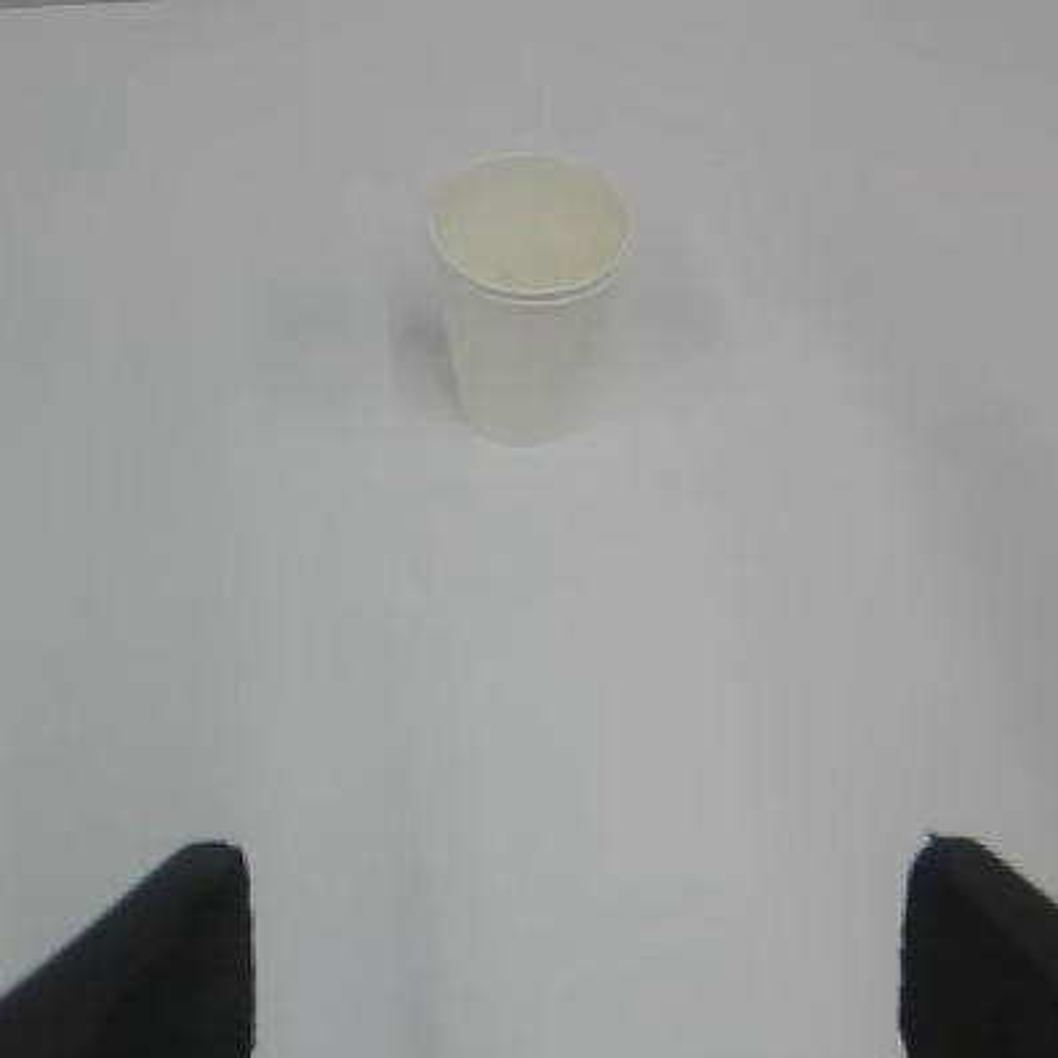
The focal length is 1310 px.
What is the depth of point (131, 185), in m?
0.59
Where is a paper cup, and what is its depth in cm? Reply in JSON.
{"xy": [529, 227], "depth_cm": 49.0}
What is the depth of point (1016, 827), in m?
0.42
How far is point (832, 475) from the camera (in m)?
0.51
